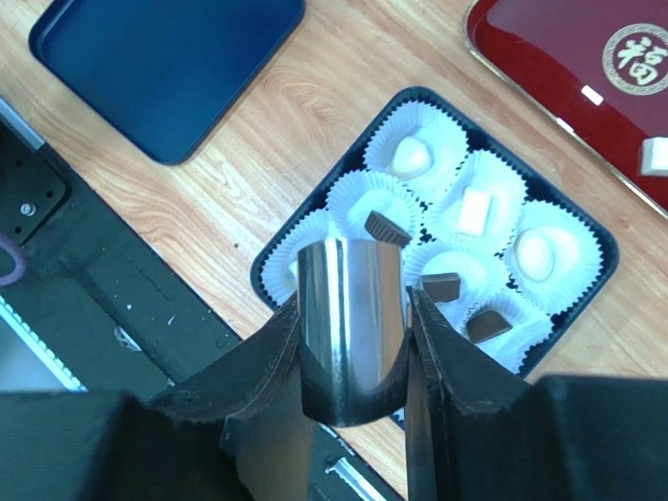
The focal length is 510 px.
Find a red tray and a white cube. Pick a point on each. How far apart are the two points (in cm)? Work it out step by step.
Red tray: at (643, 44), depth ≈ 38.2 cm
White cube: at (665, 149), depth ≈ 36.1 cm
Difference in the image plane ≈ 8.3 cm
Depth difference = 38.2 − 36.1 = 2.1 cm
Straight-line distance = √(difference in the image plane² + depth difference²) = √(8.3² + 2.1²) = 8.6 cm
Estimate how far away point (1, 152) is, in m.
0.430
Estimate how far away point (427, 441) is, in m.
0.072
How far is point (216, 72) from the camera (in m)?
0.424
